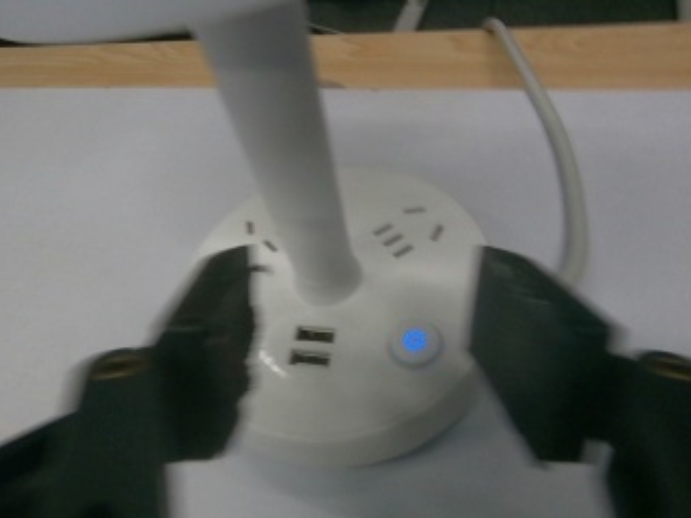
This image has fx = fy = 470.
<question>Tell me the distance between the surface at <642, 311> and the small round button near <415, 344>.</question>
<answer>About 9.2 cm apart.</answer>
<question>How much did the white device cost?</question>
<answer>The photo can't show that.</answer>
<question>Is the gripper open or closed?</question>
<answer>The gripper is open, with its two fingers spread apart.</answer>
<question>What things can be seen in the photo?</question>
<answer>A white device with a round base, an upright post, sockets, USB ports and a lit blue button, plus a pale cable, a white surface with a wooden strip behind it, and two dark gripper fingers.</answer>
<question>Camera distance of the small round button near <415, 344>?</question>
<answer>I'd say 14.9 cm.</answer>
